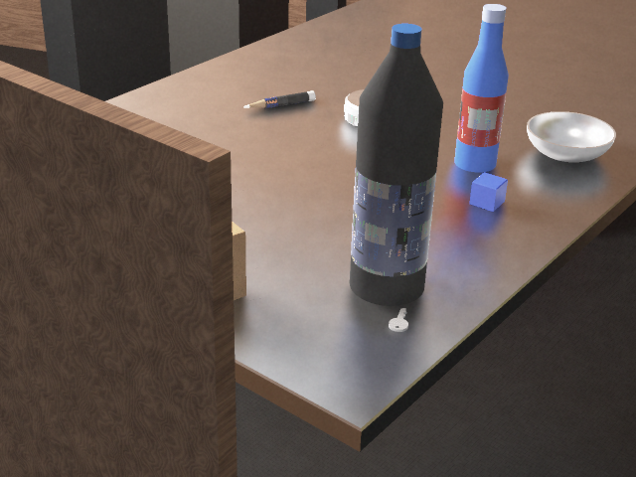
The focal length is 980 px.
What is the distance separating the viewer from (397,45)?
0.986 m

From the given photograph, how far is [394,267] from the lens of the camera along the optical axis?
3.562 ft

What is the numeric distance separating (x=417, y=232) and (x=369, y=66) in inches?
29.07

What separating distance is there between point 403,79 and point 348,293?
27.1 cm

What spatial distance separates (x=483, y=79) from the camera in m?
1.331

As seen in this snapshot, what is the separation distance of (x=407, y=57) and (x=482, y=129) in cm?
40.5

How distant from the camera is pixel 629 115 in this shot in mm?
1586

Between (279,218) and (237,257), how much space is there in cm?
20.0

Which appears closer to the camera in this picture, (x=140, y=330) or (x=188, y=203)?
(x=188, y=203)

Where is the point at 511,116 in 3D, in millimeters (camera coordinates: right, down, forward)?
(308, -194, 1571)

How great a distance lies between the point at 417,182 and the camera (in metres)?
1.036

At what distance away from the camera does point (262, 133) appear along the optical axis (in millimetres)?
1494

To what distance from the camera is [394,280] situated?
109.5 cm

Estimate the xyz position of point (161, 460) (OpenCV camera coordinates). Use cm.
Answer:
(-12.6, 17.9, 78.2)

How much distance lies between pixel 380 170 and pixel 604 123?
0.572m

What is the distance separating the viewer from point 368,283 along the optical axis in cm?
110.6

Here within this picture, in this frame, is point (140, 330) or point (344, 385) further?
point (344, 385)

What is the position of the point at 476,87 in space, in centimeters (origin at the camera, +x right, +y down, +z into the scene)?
(21.6, -20.5, 134.0)

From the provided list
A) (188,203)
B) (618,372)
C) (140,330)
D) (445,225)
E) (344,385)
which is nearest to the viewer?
(188,203)

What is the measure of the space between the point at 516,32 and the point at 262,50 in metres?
0.504

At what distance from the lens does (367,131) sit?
3.345 feet

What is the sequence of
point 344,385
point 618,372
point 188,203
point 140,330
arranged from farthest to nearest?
point 618,372 > point 344,385 > point 140,330 > point 188,203
